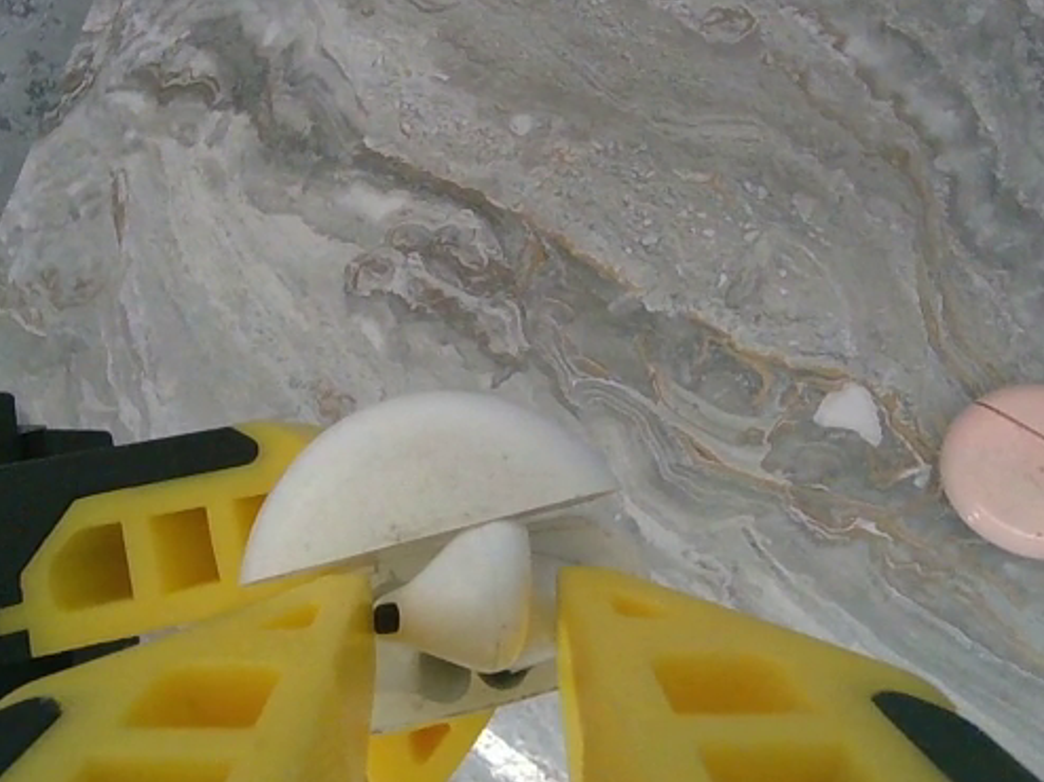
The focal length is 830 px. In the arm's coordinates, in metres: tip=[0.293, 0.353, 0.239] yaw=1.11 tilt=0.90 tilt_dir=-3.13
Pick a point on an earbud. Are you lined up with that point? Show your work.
Earbud: at (461, 599)
Going straight down, the gripper lands at: (464, 609)
Offset right in the picture ≈ 0.003 m
Offset up in the picture ≈ 0.001 m
Picture right, in the arm's axes = (cos(yaw), sin(yaw)) = (cos(1.11), sin(1.11)) = (0.445, 0.896)
Picture up, in the arm's axes = (-sin(yaw), cos(yaw)) = (-0.896, 0.445)
Move = offset right × picture right + offset up × picture up = 0.003 × (0.445, 0.896) + 0.001 × (-0.896, 0.445) = (0.000, 0.003) m
New position = tip + move = (0.293, 0.353) + (0.000, 0.003) = (0.293, 0.356) m
Length of the move = √(0.000² + 0.003²) = 0.003 m
Lined up (within 0.02 m)? 0.003 < 0.02, so yes
